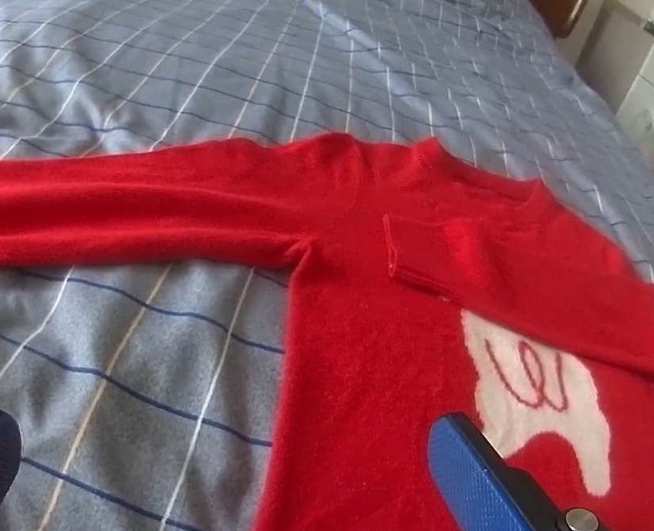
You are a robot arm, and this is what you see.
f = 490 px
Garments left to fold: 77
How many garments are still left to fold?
There are 77 garments left to fold.
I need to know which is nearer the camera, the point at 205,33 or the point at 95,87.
The point at 95,87
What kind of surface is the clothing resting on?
A bed with checked bedding
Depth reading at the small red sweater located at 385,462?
22.6 cm
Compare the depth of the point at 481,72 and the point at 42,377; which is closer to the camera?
The point at 42,377
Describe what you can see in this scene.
A red long-sleeved sweater with a cream-coloured design on the front is laid out on a grey-blue checked cloth. One sleeve is stretched out to the left, and the other is folded across the chest. Blue-tipped gripper parts show at the bottom and left edges.
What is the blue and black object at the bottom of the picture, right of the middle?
It looks like one of the gripper's fingers, with a textured blue pad.
